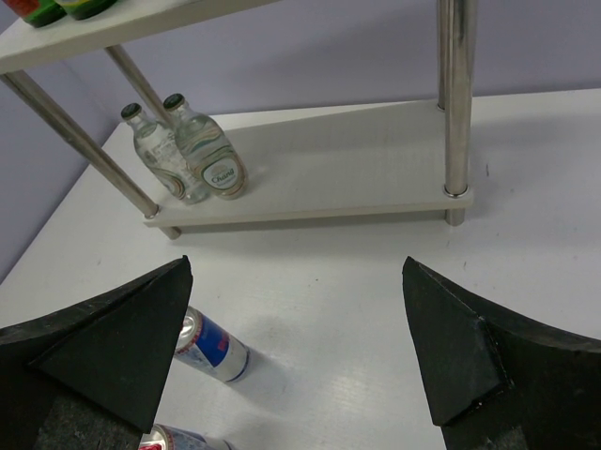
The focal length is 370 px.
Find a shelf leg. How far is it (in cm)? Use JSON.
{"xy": [20, 82], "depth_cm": 40.1}
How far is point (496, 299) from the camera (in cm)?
42.8
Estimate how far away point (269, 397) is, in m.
0.441
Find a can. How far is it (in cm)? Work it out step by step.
Location: (205, 347)
Endpoints: (201, 371), (222, 328)
Span in the image = sqrt((222 - 201)^2 + (371 - 328)^2) = 48 px
Real span ≈ 4.9 cm
Distance from the camera = focal length * real span / span in the image = 370 * 4.9 / 48 = 37.8 cm
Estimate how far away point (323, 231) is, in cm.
55.6
